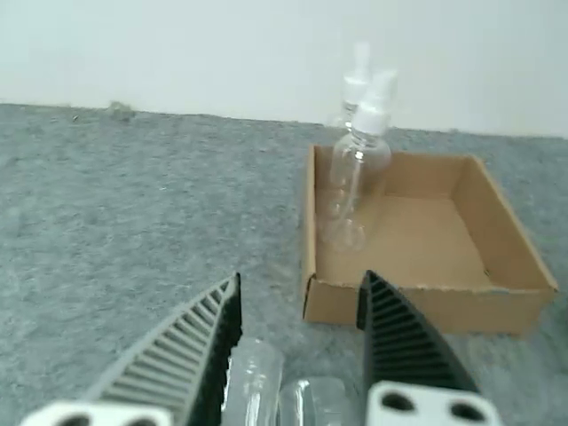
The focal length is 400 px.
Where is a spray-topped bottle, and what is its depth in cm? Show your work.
Position in the image: (361, 154)
Endpoints: (333, 154), (388, 163)
Size in pixels = sqrt((388 - 333)^2 + (163 - 154)^2) = 56 px
True size ≈ 4.3 cm
Depth = focal length * true size / size in pixels = 400 * 4.3 / 56 = 30.7 cm
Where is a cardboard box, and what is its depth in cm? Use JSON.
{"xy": [448, 241], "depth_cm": 34.2}
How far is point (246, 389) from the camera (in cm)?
24.9
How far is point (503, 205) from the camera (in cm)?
30.8
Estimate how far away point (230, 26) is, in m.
0.426
